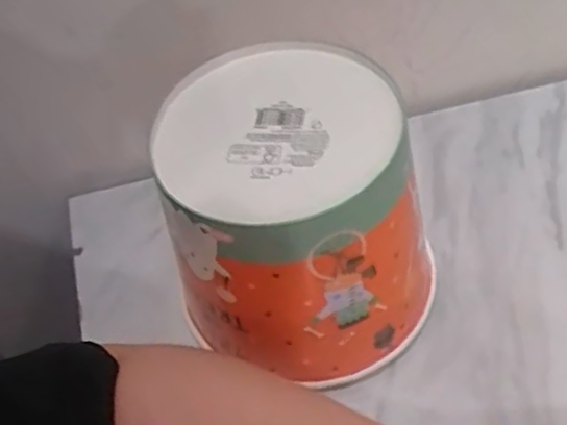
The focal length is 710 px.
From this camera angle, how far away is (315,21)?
0.489 metres

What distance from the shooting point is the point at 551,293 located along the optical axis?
1.475ft

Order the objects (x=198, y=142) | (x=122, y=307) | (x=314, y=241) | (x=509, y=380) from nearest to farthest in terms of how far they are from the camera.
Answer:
(x=314, y=241) < (x=198, y=142) < (x=509, y=380) < (x=122, y=307)

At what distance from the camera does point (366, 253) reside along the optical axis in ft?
1.142

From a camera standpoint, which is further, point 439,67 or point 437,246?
point 439,67

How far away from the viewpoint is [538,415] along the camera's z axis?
40.2cm

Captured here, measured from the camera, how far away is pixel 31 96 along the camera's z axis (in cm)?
48.7

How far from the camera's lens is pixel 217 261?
351 mm

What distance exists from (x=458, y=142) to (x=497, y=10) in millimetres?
99

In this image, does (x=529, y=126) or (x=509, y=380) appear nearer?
(x=509, y=380)

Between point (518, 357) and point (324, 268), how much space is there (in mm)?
158

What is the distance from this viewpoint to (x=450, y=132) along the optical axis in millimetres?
544

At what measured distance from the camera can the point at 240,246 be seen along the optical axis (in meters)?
0.336

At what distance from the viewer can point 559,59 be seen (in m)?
0.560

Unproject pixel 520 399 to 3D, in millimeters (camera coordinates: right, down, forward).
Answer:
(138, 109, 408)

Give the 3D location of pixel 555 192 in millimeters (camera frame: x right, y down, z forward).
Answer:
(193, -14, 500)

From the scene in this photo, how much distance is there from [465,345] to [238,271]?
165 mm

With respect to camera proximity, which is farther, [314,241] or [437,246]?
[437,246]

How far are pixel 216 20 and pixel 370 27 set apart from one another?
4.27 inches

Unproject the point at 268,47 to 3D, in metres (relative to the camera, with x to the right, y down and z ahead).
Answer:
(-0.009, -0.094, 0.403)

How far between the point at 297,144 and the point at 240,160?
0.031 metres

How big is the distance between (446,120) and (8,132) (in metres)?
0.327

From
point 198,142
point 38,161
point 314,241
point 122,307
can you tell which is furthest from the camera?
point 38,161
